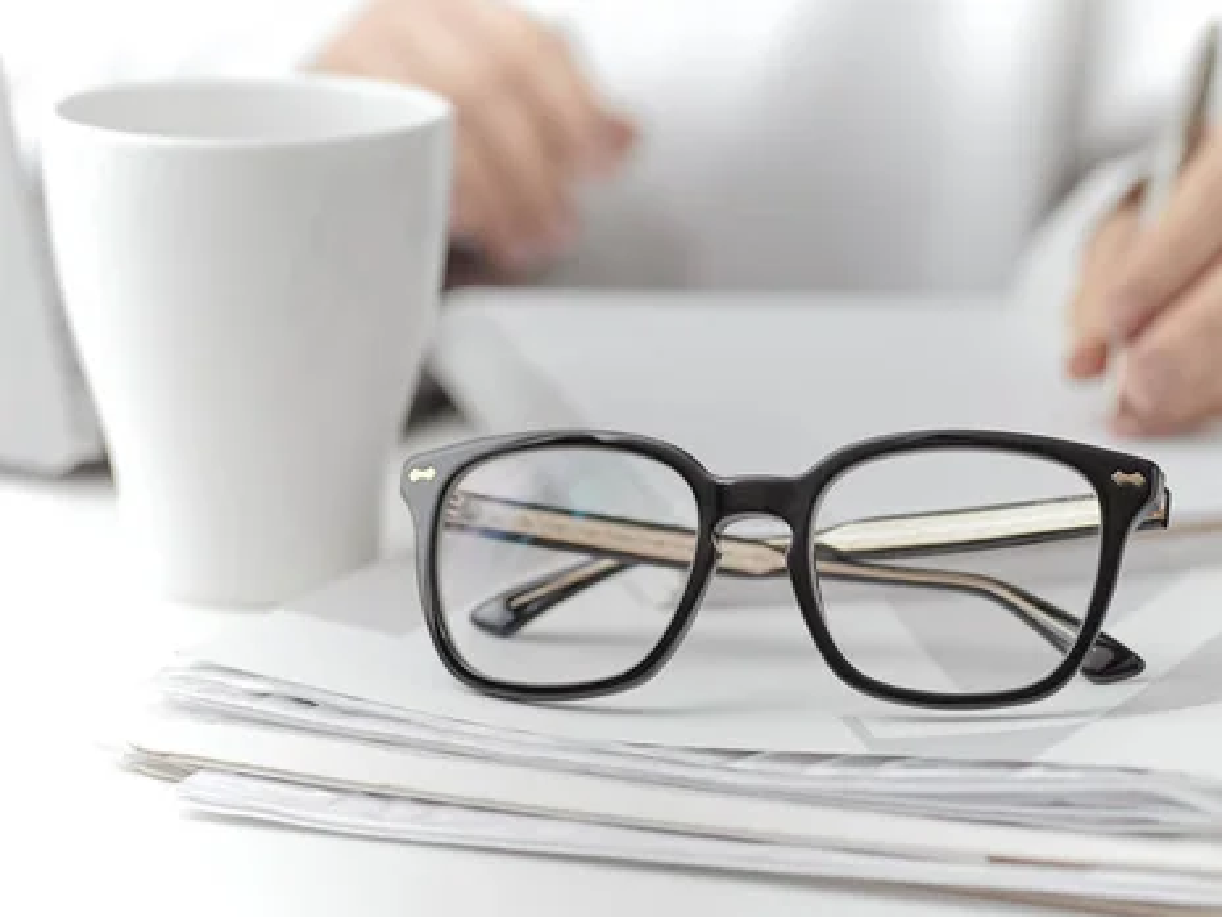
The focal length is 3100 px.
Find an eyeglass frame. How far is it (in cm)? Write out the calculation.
Pixel: (796, 509)
Edge pixels: (417, 546), (1165, 525)
Apparent span = sqrt((1165 - 417)^2 + (546 - 525)^2) = 748 px
Real span: about 14.3 cm
Distance from the camera = focal length * real span / apparent span = 3100 * 14.3 / 748 = 59.3 cm
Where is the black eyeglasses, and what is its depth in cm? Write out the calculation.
Pixel: (836, 530)
Edge pixels: (420, 557), (1162, 525)
Apparent span = sqrt((1162 - 420)^2 + (557 - 525)^2) = 743 px
Real span: about 14.9 cm
Distance from the camera = focal length * real span / apparent span = 3100 * 14.9 / 743 = 62.2 cm
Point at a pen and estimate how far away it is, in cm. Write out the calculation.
Pixel: (1173, 164)
Edge pixels: (1112, 412), (1215, 22)
Apparent span = sqrt((1215 - 1112)^2 + (412 - 22)^2) = 403 px
Real span: about 10.1 cm
Distance from the camera = focal length * real span / apparent span = 3100 * 10.1 / 403 = 77.7 cm
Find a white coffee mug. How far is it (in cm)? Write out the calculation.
Pixel: (251, 312)
Edge pixels: (251, 80), (251, 602)
Apparent span = 602 - 80 = 522 px
Real span: about 10.7 cm
Distance from the camera = focal length * real span / apparent span = 3100 * 10.7 / 522 = 63.5 cm
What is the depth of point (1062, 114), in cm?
92.2
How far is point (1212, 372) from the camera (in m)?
0.72
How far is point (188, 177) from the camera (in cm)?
61.3
